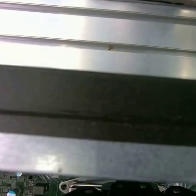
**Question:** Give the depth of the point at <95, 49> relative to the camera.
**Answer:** 21.7 cm

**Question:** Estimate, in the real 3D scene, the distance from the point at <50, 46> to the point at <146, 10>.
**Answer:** 11.9 cm

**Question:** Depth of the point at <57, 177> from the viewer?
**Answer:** 18.3 cm

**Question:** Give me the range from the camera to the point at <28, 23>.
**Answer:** 22.2 cm

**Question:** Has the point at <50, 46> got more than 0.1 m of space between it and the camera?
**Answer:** yes

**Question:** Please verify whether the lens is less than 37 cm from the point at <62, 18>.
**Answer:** yes

